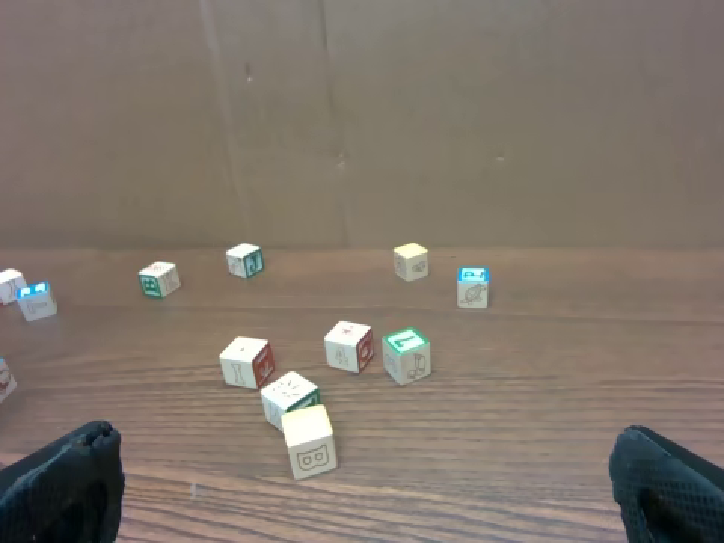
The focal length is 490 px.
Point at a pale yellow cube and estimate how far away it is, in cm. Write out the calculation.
Location: (308, 429)
Edges: (302, 408), (318, 473)
Span in the image = sqrt((318 - 302)^2 + (473 - 408)^2) = 67 px
Actual span ≈ 4.2 cm
Depth = focal length * actual span / span in the image = 490 * 4.2 / 67 = 30.7 cm
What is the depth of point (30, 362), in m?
0.46
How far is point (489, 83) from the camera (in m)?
0.54
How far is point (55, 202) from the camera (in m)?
0.72
